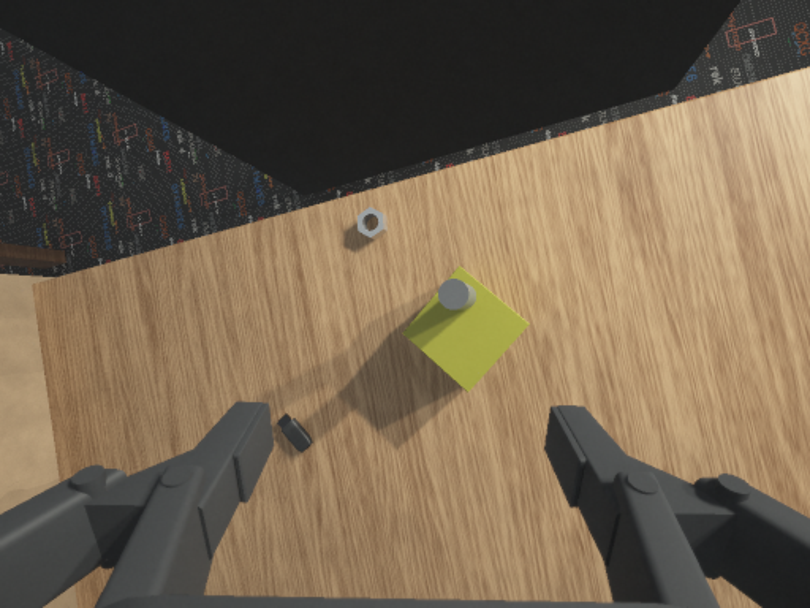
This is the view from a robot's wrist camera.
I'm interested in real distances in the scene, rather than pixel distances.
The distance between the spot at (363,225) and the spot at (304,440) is 22 cm.
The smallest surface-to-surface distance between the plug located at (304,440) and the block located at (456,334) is 15 cm.
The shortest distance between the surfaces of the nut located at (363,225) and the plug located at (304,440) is 20 cm.
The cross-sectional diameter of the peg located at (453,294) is 2 cm.
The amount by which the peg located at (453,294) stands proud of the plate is 7 cm.
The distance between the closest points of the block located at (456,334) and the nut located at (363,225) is 8 cm.
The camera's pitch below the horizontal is 76 deg.
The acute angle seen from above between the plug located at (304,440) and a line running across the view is 45 deg.
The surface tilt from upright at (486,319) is 90 deg.
